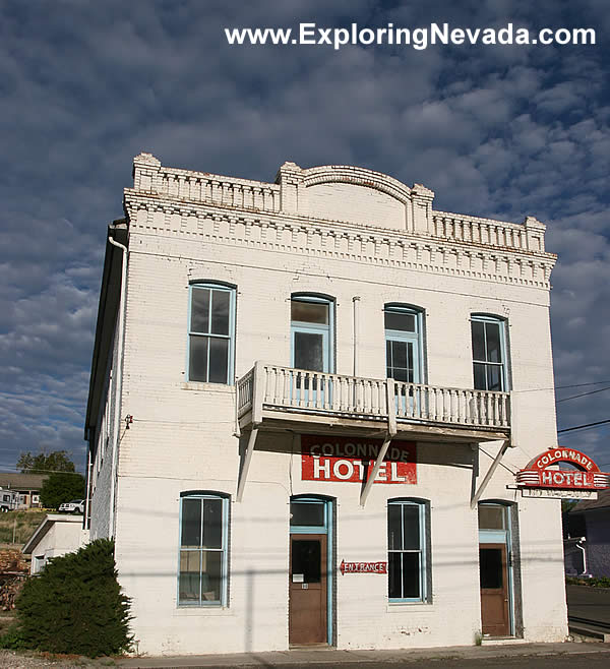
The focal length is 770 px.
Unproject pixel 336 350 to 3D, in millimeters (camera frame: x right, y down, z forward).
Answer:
(707, 359, 17609)

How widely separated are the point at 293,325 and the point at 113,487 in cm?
528

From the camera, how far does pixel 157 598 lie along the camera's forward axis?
15.0 m

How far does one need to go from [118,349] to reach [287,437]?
14.1ft

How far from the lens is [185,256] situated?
17.0 metres

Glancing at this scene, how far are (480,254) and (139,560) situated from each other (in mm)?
10975

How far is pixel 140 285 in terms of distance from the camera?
54.0 feet

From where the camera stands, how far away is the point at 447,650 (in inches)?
648

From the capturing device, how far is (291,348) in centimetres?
1736

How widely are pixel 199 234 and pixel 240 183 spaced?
5.41 feet

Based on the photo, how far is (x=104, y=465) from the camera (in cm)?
2019

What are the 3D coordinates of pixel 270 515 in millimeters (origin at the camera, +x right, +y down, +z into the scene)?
(-713, 3797, 16156)

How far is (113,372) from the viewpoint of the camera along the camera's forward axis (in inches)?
750

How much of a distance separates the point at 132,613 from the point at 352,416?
566 cm

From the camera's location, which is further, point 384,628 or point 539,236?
point 539,236

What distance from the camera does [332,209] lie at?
61.0 ft

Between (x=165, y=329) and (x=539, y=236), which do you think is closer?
(x=165, y=329)

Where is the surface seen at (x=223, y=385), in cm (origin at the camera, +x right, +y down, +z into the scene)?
(-175, 110, 1648)

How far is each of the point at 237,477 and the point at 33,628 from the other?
15.5 feet

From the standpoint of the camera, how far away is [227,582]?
15648 millimetres
